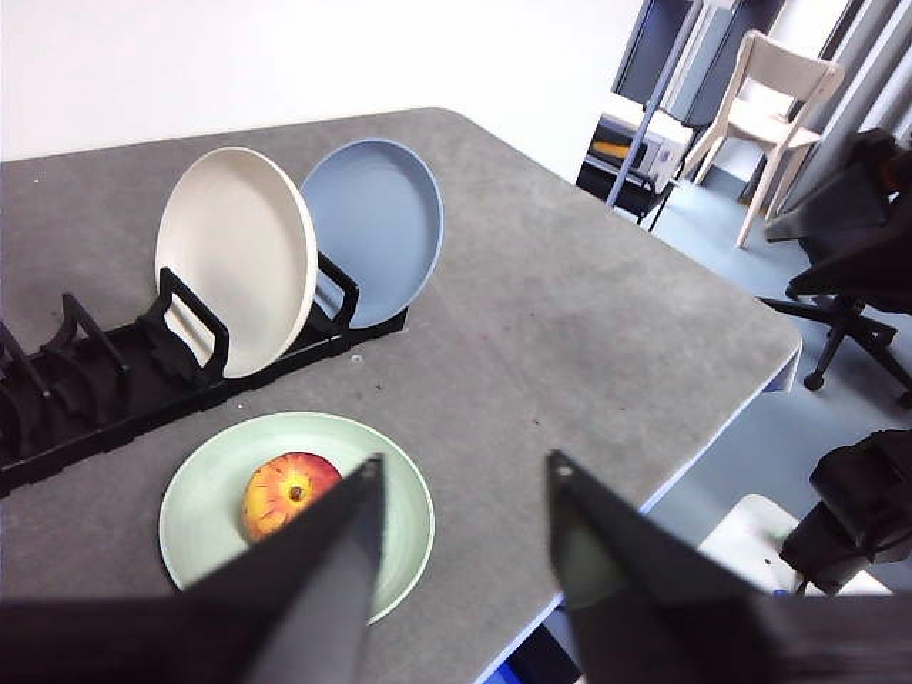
the wide pale mint-green plate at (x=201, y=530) left/right from fingers:
Left 198 millimetres
required vertical end effector shift to the wide pale mint-green plate, wrist frame:
Down 230 millimetres
jaw tips to the wide pale mint-green plate forward along the tool axis:
291 millimetres
